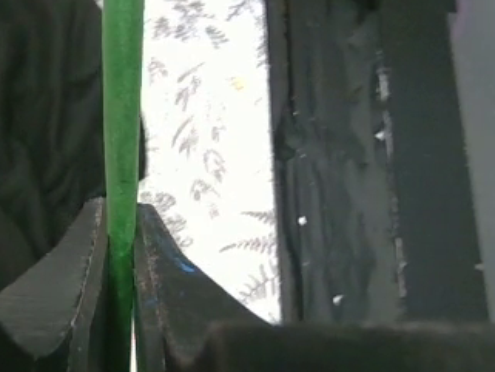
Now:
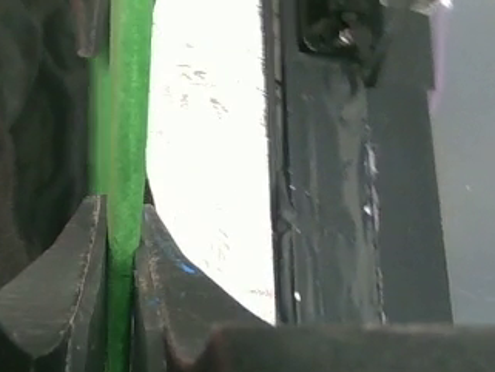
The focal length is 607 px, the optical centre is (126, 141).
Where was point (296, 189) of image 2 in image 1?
[300, 114]
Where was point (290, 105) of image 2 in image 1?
[295, 35]
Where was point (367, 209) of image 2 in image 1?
[379, 134]
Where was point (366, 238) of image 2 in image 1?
[378, 163]
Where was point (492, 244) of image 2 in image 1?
out of view
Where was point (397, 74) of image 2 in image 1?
[412, 0]
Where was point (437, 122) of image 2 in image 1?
[459, 46]
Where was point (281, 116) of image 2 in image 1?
[286, 48]
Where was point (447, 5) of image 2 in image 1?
out of view
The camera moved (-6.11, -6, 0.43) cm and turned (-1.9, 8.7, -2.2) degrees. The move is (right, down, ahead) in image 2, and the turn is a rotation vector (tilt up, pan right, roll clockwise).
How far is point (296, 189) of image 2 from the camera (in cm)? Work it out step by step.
Match in image 1: (300, 114)
Lens distortion: small
With the camera's turn undone = (300, 114) rotated by (1.9, -8.7, 2.2) degrees = (205, 100)
Disparity in x = 205 - 296 = -91 px
Pixels from centre = 205 - 126 = 79 px
Depth = (focal length × move right - pixels from centre × move ahead) / disparity = (607 × (-6.11) - 79 × 0.43) / (-91) = (-3708.77 - 33.97) / (-91) = -3742.74 / (-91) = 41.1 cm
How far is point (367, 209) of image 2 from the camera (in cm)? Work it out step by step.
Match in image 1: (379, 134)
Lens distortion: small
With the camera's turn undone = (379, 134) rotated by (1.9, -8.7, 2.2) degrees = (277, 122)
Disparity in x = 277 - 367 = -90 px
Pixels from centre = 277 - 126 = 151 px
Depth = (focal length × move right - pixels from centre × move ahead) / disparity = (607 × (-6.11) - 151 × 0.43) / (-90) = (-3708.77 - 64.93) / (-90) = -3773.7 / (-90) = 41.9 cm
